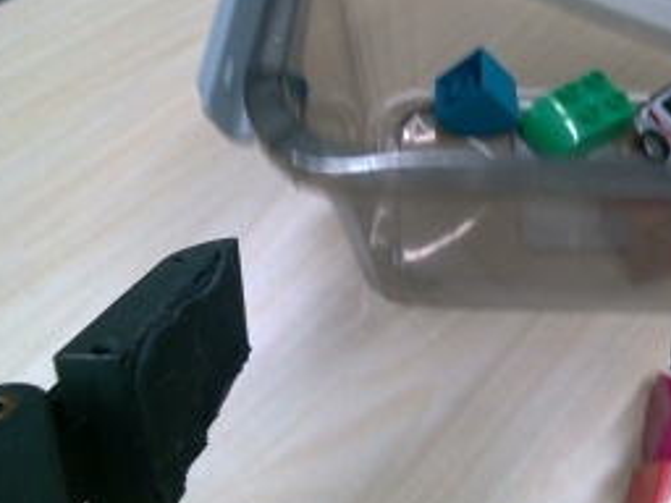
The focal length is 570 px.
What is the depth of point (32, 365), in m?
0.249
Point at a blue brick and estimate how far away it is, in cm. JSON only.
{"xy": [478, 93], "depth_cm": 27.7}
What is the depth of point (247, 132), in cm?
18.2
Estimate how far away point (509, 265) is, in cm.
21.6
